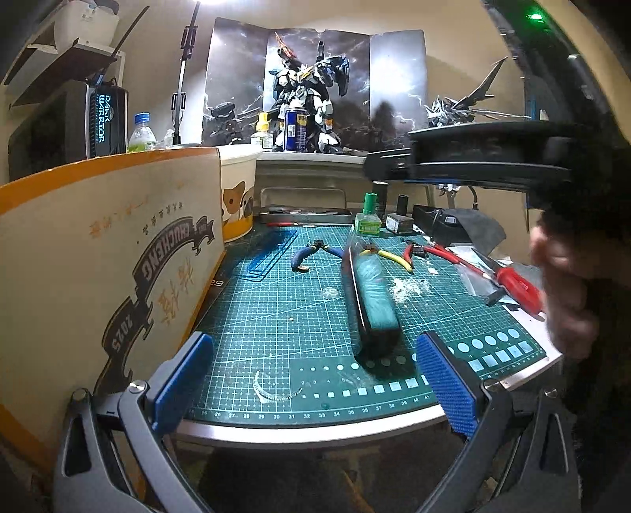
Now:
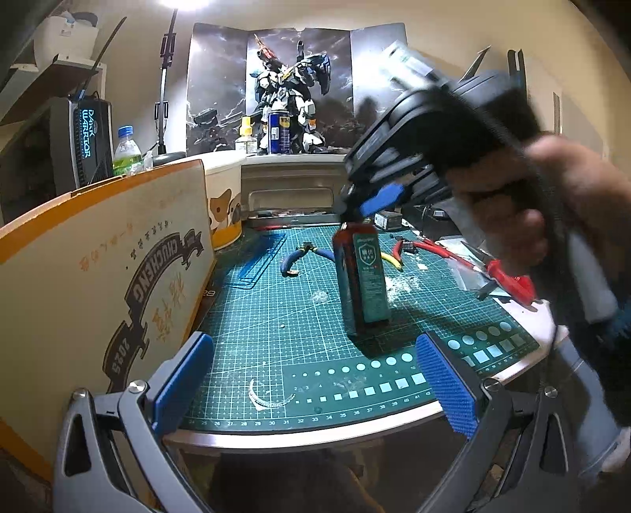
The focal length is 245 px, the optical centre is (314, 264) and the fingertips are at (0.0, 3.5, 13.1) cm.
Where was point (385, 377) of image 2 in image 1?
[394, 375]
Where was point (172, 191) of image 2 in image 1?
[187, 173]
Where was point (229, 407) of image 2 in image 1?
[231, 398]
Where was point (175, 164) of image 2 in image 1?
[191, 149]
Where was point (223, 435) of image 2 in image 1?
[223, 426]
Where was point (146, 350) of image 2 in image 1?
[150, 331]
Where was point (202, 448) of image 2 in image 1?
[202, 440]
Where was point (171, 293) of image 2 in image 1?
[179, 276]
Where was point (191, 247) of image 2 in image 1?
[203, 234]
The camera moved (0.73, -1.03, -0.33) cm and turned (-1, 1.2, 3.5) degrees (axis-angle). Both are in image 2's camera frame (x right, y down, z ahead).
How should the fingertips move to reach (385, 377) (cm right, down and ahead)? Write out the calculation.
Same point in image 1: (394, 375)
Lens distortion: large, but it has little effect on this depth
Corrected for the turn = (394, 375) rotated by (1, -1.2, -3.5) degrees = (394, 364)
Parallax in y = 364 - 377 = -13 px
Pixels from centre = 364 - 264 = 100 px
Depth = (focal length * move down - pixels from centre * move ahead) / parallax = (245 * (-1.03) - 100 * (-0.33)) / (-13) = (-252.35 - (-33)) / (-13) = -219.35 / (-13) = 16.9 cm
Right of the camera: about 5.4 cm
Down from the camera: about 8.7 cm
From the fingertips = (right, down, depth) - fingertips = (5.4, 8.7, 16.9) - (0.0, 3.5, 13.1) = (5.4, 5.2, 3.8) cm
Would the fingertips close on that exact spot? no
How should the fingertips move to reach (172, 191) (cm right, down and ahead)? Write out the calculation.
Same point in image 1: (187, 173)
Lens distortion: large, but it has little effect on this depth
Corrected for the turn = (187, 173) rotated by (1, -1.2, -3.5) degrees = (174, 175)
Parallax in y = 175 - 191 = -16 px
Pixels from centre = 175 - 264 = -89 px
Depth = (focal length * move down - pixels from centre * move ahead) / parallax = (245 * (-1.03) - (-89) * (-0.33)) / (-16) = (-252.35 - 29.37) / (-16) = -281.72 / (-16) = 17.6 cm
Right of the camera: about -12.2 cm
Down from the camera: about -6.3 cm
From the fingertips = (right, down, depth) - fingertips = (-12.2, -6.3, 17.6) - (0.0, 3.5, 13.1) = (-12.2, -9.8, 4.5) cm
Would the fingertips close on that exact spot? no
